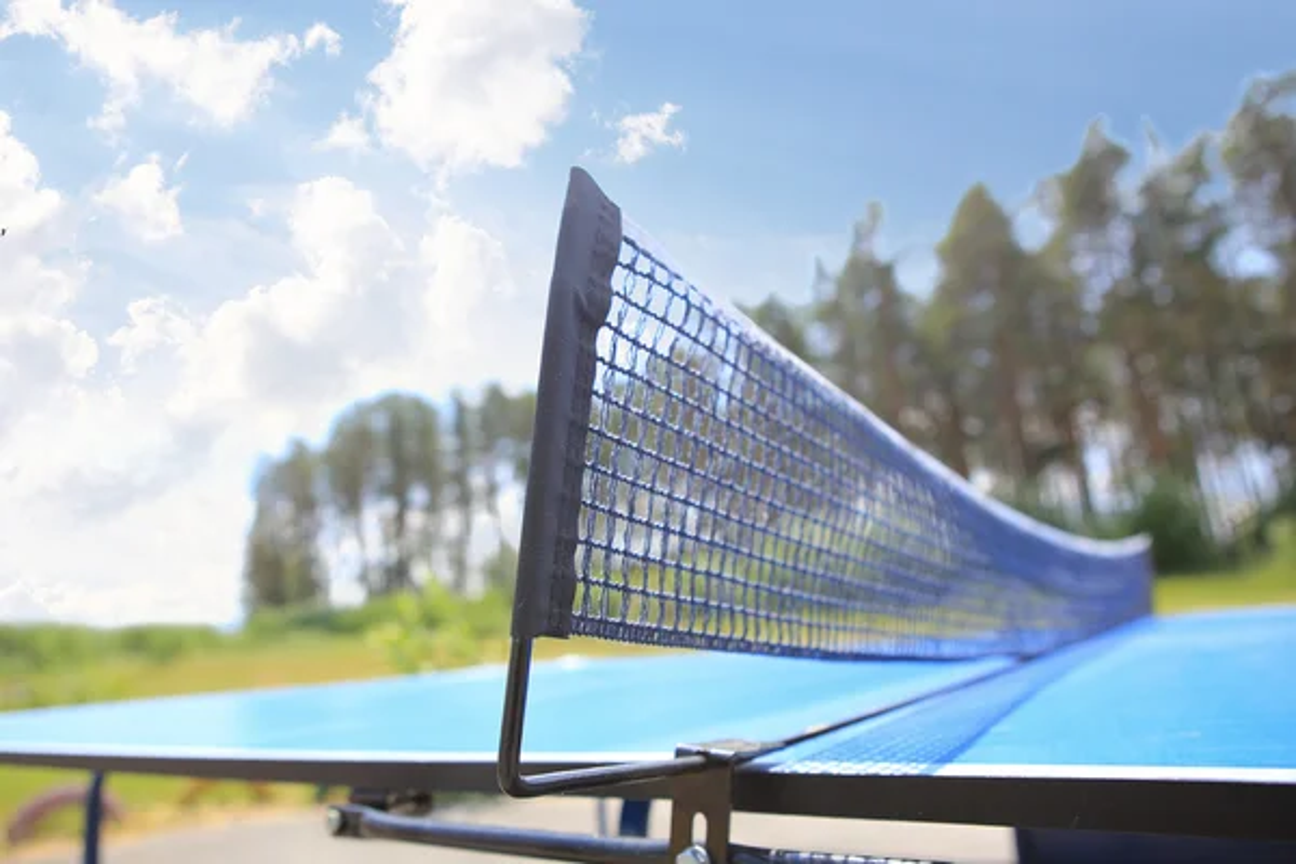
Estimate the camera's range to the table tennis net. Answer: 1182 millimeters
